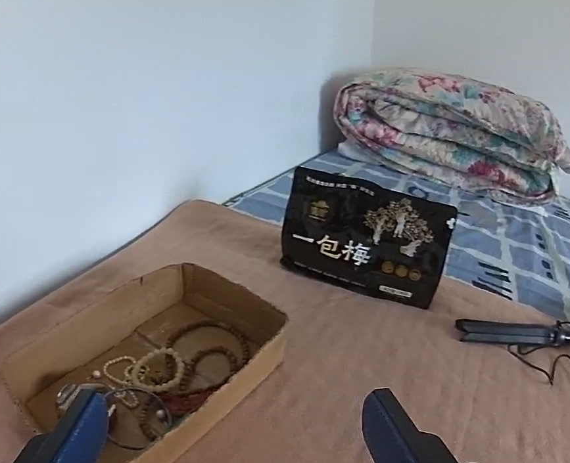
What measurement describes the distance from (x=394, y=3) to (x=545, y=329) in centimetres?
139.8

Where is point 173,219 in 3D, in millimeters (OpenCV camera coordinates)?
(-195, -23, 695)

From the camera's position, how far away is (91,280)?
20.59 inches

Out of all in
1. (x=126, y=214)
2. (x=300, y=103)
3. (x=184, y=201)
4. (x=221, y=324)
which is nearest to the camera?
(x=221, y=324)

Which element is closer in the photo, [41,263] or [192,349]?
[192,349]

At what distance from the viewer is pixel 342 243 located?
56.2 cm

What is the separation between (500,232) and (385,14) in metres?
1.038

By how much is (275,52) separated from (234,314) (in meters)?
0.688

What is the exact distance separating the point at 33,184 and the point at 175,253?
246 mm

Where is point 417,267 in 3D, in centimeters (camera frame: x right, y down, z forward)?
(18.3, 4.5, 53.3)

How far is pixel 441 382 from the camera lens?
1.388ft

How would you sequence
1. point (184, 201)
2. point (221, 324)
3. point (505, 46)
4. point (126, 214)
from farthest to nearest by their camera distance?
point (505, 46) → point (184, 201) → point (126, 214) → point (221, 324)

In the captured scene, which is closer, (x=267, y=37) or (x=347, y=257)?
(x=347, y=257)

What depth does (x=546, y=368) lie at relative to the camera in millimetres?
454

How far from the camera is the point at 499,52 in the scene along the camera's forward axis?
1.303m

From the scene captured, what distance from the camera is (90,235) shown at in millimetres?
559

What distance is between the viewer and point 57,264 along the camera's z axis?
1.680 feet

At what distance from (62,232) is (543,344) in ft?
2.335

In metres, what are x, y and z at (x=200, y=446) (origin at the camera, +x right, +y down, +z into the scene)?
(-0.072, 0.191, 0.320)

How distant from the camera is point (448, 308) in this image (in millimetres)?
556

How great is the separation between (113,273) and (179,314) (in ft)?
0.480

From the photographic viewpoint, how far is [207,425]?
32.6cm

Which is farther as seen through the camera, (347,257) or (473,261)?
(473,261)
